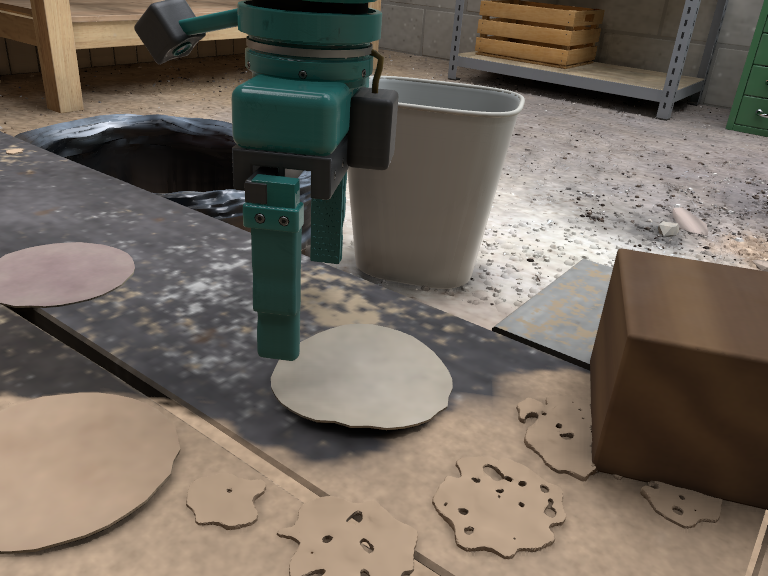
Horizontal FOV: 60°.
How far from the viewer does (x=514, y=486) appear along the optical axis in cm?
29.4

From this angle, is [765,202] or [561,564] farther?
[765,202]

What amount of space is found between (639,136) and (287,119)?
1993mm

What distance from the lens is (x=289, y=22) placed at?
0.961 feet

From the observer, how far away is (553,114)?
2.27 m

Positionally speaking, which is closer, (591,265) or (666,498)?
(666,498)

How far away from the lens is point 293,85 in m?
0.30

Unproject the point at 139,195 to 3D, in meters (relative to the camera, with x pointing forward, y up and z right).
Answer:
(0.595, 0.083, -0.220)

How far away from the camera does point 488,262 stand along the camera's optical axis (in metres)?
1.12

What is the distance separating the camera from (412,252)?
993 mm

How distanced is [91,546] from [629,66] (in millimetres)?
2920

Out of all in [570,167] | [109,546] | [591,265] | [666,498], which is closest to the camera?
[109,546]

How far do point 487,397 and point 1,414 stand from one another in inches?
9.47

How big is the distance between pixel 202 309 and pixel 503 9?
8.216 ft

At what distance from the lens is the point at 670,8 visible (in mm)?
2585

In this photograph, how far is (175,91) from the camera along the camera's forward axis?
7.154ft

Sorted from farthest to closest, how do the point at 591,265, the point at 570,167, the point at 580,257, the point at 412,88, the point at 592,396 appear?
the point at 570,167 → the point at 580,257 → the point at 412,88 → the point at 591,265 → the point at 592,396

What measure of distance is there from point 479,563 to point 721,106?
2785mm

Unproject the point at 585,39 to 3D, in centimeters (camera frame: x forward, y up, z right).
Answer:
(258.8, 97.2, 78.8)

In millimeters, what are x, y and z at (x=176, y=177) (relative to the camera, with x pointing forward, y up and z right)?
(1039, 173, -326)

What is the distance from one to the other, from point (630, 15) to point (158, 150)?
7.593 feet

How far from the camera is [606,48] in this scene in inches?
109.32
